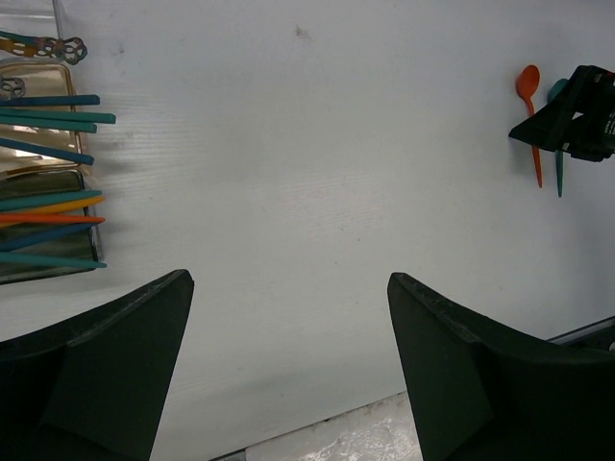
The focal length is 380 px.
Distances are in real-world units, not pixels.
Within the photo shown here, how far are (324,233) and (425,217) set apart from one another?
141 millimetres

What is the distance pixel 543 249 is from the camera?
54.6cm

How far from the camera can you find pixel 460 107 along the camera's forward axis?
1.638 ft

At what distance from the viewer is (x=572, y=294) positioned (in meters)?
0.564

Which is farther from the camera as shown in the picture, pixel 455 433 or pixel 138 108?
pixel 138 108

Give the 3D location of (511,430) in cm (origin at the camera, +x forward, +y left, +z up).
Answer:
(6.5, -3.7, -3.4)

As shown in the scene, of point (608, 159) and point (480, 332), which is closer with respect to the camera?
point (480, 332)

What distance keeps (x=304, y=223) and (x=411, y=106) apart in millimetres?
210

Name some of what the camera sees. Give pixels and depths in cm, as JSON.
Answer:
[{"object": "container", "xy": [38, 174], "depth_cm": 27.9}]

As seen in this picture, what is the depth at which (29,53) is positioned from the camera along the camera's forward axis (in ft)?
0.944

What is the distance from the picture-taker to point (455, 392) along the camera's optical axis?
0.280ft

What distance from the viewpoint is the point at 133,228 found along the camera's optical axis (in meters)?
0.356

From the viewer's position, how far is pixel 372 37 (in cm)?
45.5

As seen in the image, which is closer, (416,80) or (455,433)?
(455,433)

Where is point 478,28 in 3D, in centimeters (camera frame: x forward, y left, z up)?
(51.5, -24.2, 28.9)

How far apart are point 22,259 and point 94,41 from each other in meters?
0.213

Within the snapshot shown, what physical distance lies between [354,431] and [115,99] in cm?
43.4

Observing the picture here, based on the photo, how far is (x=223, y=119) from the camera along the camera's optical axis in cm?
38.9
